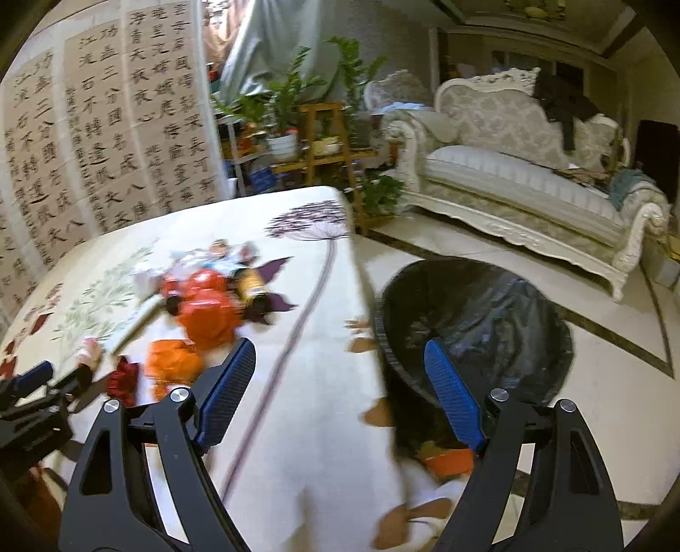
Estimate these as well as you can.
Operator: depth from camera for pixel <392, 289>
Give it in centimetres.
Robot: around 35.6 cm
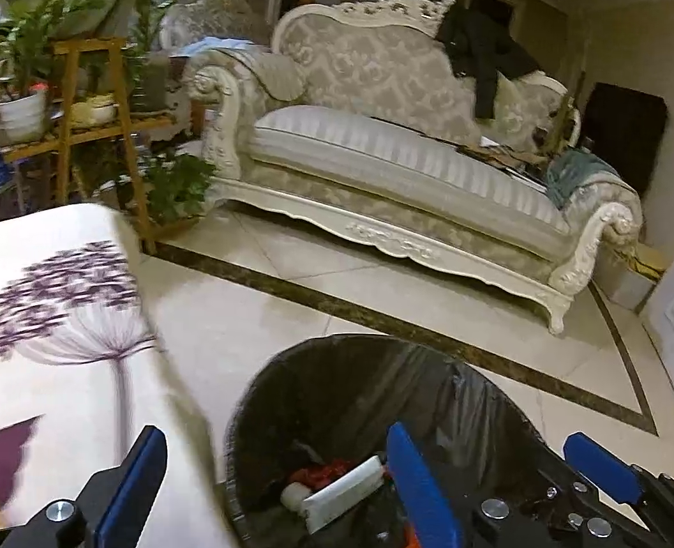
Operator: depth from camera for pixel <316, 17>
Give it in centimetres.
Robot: around 176.6 cm
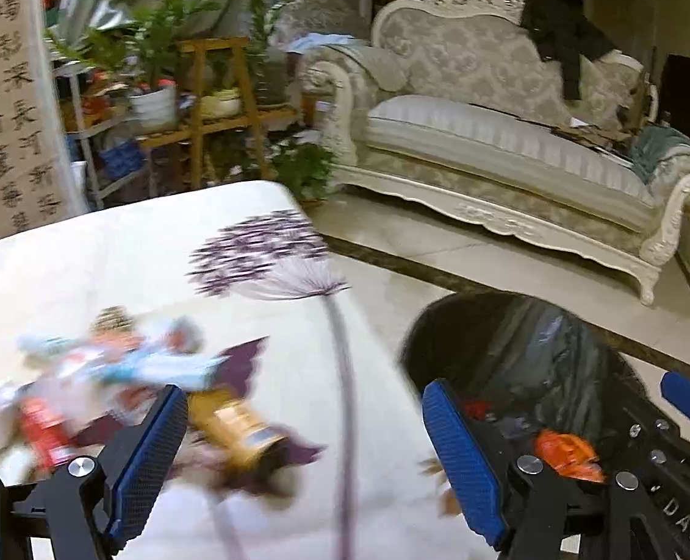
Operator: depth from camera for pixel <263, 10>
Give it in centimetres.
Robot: around 98.1 cm
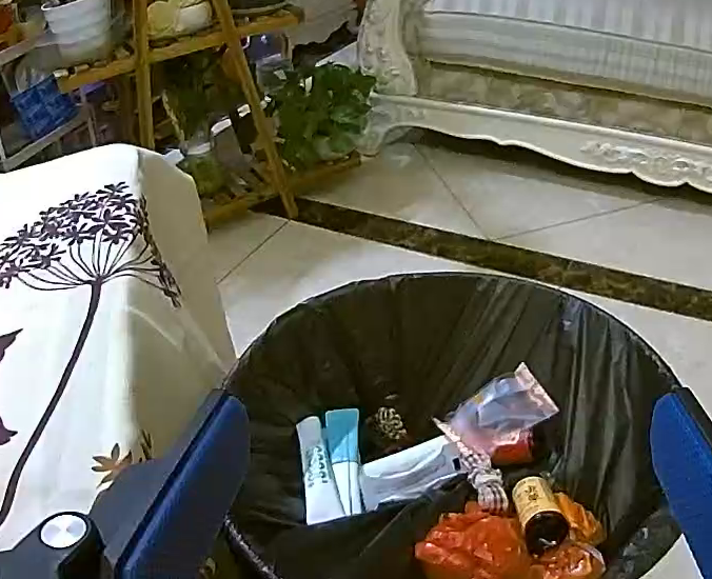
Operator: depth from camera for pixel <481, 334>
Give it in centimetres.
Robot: around 45.3 cm
